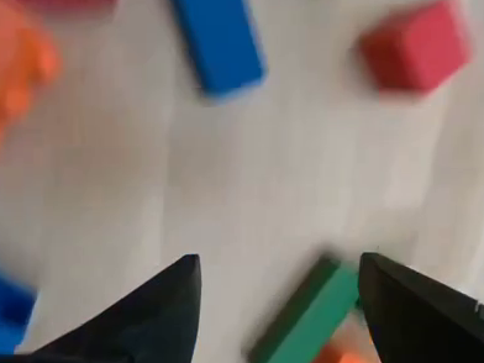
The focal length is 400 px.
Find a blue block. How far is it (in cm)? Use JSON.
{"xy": [209, 8], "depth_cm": 14.6}
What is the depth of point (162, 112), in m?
0.16
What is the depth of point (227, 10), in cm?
14.8
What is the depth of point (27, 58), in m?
0.12
